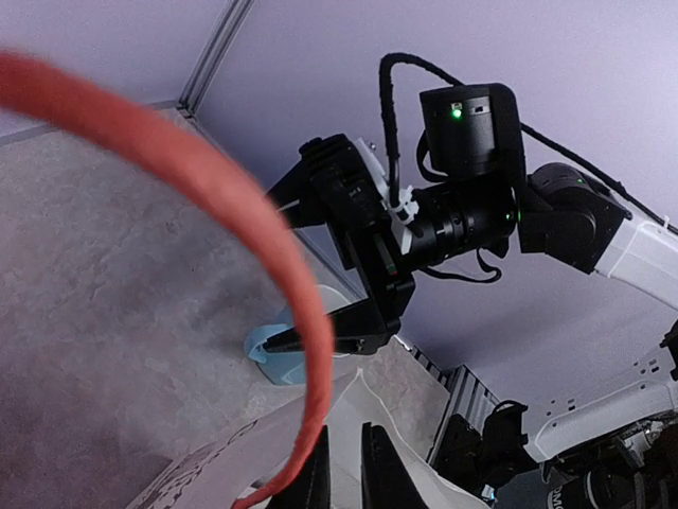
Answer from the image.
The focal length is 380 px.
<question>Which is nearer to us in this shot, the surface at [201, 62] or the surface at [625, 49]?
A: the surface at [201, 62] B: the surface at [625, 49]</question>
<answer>B</answer>
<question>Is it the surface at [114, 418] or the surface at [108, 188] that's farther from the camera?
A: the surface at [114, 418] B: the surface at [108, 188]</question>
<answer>B</answer>
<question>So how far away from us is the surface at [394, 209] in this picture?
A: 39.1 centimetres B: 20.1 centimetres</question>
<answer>B</answer>
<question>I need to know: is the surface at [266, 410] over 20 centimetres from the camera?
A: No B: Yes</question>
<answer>B</answer>
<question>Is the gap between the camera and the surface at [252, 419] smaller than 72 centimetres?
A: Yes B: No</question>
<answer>A</answer>
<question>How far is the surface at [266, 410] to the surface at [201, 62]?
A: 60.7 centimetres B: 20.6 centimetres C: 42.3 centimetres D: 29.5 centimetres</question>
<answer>A</answer>
